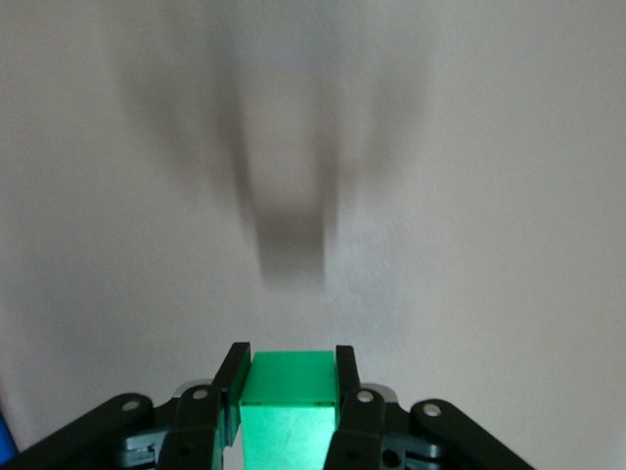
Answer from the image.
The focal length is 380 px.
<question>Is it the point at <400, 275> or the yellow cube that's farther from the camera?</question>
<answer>not visible</answer>
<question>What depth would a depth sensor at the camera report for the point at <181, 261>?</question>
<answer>207 millimeters</answer>
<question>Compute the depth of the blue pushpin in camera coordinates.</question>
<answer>not found</answer>
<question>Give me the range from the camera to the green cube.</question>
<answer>121 millimeters</answer>
